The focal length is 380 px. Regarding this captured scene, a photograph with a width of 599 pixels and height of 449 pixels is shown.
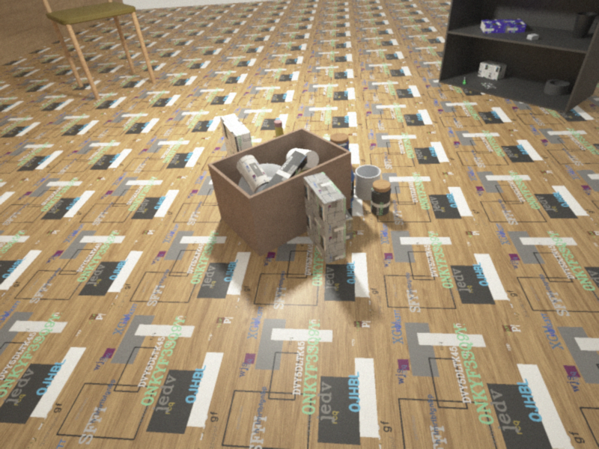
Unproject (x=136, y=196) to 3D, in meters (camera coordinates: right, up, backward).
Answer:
(-0.642, 0.111, -1.505)

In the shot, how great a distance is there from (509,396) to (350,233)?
0.593m

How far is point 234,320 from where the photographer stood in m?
1.000

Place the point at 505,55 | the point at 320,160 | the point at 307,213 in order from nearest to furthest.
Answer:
the point at 307,213
the point at 320,160
the point at 505,55

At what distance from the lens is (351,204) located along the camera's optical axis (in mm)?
1363

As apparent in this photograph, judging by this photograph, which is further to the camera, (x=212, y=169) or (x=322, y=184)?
(x=212, y=169)

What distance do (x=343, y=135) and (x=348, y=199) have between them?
1.049 feet

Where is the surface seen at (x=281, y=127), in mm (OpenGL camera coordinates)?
(-65, 360, -1415)

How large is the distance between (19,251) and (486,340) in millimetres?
1449

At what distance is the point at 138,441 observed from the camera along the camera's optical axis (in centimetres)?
77.9

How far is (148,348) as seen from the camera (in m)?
0.952

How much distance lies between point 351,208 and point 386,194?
151mm

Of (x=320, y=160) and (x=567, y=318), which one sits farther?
(x=320, y=160)

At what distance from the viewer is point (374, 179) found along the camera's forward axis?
132.7 cm

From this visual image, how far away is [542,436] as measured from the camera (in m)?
0.734

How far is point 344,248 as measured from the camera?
1128mm

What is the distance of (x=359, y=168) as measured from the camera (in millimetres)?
1381

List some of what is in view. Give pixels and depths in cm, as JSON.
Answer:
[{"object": "can", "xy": [252, 173], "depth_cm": 118.3}, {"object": "mug", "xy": [365, 182], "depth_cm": 133.3}, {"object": "jar", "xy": [380, 197], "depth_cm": 124.7}, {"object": "box", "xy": [326, 216], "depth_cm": 102.9}]
